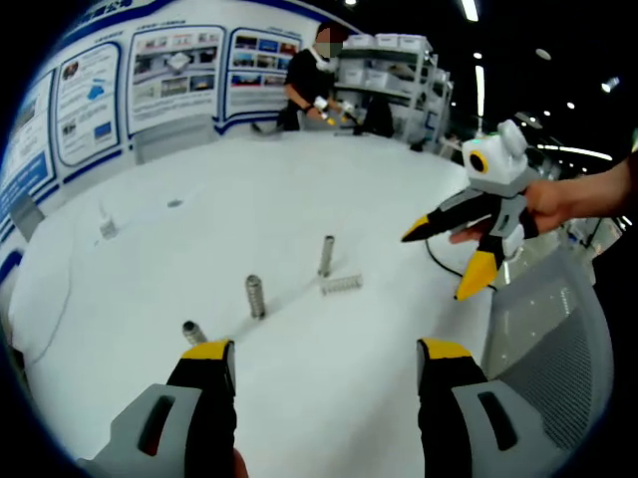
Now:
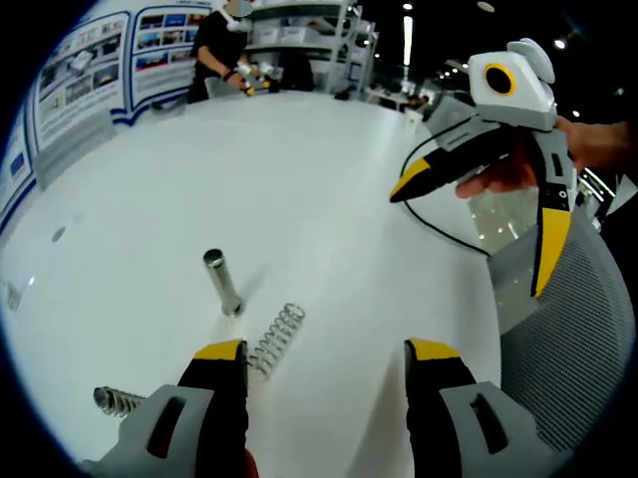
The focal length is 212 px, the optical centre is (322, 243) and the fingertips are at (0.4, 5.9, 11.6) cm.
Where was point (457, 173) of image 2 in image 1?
[449, 227]
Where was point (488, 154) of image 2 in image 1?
[473, 214]
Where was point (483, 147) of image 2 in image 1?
[469, 209]
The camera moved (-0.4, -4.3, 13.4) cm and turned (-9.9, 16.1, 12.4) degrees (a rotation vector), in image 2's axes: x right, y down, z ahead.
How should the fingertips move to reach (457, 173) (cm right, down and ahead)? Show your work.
Match in image 1: (449, 227)
Lens distortion: too large to triangulate
Depth ≈ 14.9 cm
Right of the camera ≈ 11.6 cm
Down from the camera ≈ -6.0 cm
From the fingertips = (right, down, depth) − fingertips = (11.6, -6.0, 14.9) − (0.4, 5.9, 11.6) = (11.2, -11.9, 3.3) cm
Between the fingers? no
